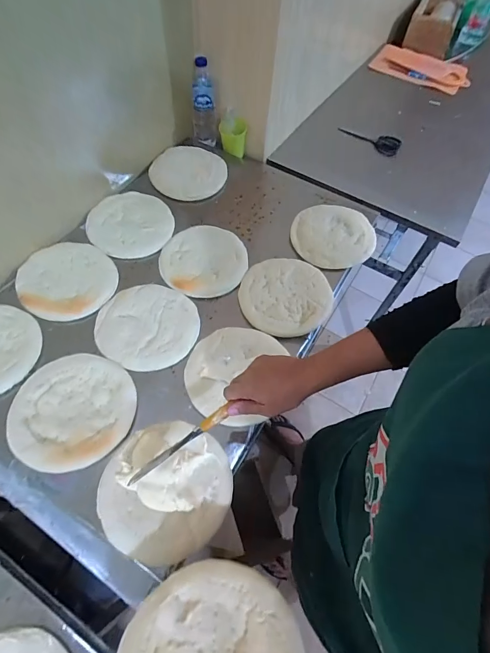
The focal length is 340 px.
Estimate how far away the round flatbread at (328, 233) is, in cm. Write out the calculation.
Edge pixels: (289, 238), (376, 238)
Actual span ≈ 21.3 cm
Apparent span = 376 - 289 = 87 px
Distance from the camera = focal length · actual span / apparent span = 340 · 21.3 / 87 = 83.2 cm
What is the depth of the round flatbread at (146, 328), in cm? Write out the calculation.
Edge pixels: (94, 327), (200, 327)
Actual span ≈ 21.4 cm
Apparent span = 200 - 94 = 106 px
Distance from the camera = focal length · actual span / apparent span = 340 · 21.4 / 106 = 68.6 cm
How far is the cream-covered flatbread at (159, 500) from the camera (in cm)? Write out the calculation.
Edge pixels: (164, 422), (164, 569)
Actual span ≈ 22.9 cm
Apparent span = 569 - 422 = 147 px
Distance from the camera = focal length · actual span / apparent span = 340 · 22.9 / 147 = 53.0 cm
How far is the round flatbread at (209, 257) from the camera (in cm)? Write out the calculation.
Edge pixels: (158, 262), (248, 262)
Actual span ≈ 20.5 cm
Apparent span = 248 - 158 = 90 px
Distance from the camera = focal length · actual span / apparent span = 340 · 20.5 / 90 = 77.4 cm
